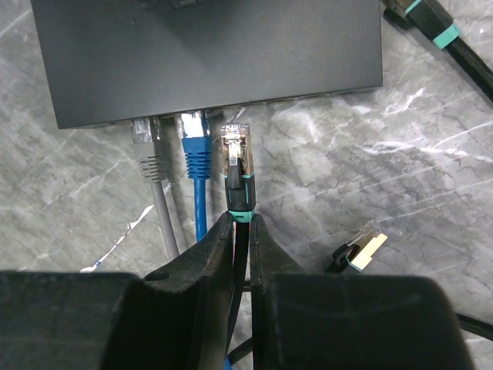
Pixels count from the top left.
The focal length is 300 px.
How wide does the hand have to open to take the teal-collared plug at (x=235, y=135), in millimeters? 13
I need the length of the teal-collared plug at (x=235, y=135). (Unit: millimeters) 42
